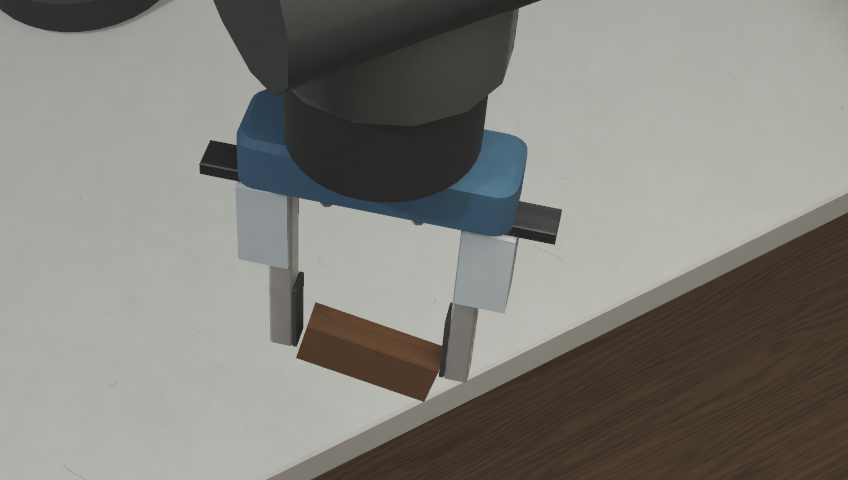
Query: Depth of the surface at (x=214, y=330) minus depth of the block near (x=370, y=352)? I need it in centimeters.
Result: Around 27.4 centimetres.
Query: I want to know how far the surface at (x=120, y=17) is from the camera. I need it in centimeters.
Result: Around 102.3 centimetres.
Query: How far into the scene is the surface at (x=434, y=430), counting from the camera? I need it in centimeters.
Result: Around 155.6 centimetres.
